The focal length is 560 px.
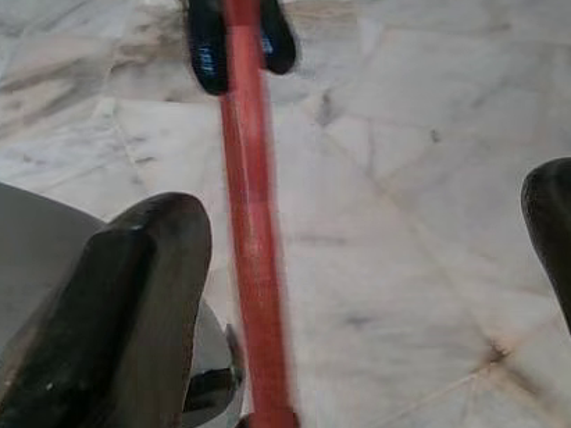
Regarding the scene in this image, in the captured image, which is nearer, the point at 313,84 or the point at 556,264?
the point at 556,264

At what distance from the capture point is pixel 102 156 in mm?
1221

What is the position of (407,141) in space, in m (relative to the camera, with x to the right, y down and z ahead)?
(0.240, -0.143, 1.088)

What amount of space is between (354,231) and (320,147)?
22.0 cm

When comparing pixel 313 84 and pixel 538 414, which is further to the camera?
pixel 313 84

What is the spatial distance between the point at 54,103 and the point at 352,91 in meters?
0.71

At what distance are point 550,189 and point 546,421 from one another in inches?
30.37

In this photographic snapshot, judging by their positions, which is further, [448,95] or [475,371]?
[448,95]

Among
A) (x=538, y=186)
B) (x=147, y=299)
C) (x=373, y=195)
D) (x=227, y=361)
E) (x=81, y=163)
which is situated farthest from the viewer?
(x=81, y=163)

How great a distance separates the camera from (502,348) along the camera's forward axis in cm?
80.9

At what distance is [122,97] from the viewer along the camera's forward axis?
1.33 meters

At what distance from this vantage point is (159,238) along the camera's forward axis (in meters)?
0.08

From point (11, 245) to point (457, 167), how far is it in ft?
2.88

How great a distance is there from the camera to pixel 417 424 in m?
0.77

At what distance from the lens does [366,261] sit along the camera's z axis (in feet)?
3.09

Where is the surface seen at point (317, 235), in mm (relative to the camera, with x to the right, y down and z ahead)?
(57, 38, 992)

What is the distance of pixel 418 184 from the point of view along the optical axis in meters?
1.02

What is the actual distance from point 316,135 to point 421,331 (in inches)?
18.61

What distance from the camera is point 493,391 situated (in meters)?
0.77

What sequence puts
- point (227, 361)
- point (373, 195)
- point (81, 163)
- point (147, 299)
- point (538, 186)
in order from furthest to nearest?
point (81, 163) > point (373, 195) > point (227, 361) > point (538, 186) > point (147, 299)

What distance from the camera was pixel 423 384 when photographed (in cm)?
79.9

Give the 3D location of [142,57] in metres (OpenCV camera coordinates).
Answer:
(-0.356, -0.390, 1.424)

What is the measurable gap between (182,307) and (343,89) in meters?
1.17
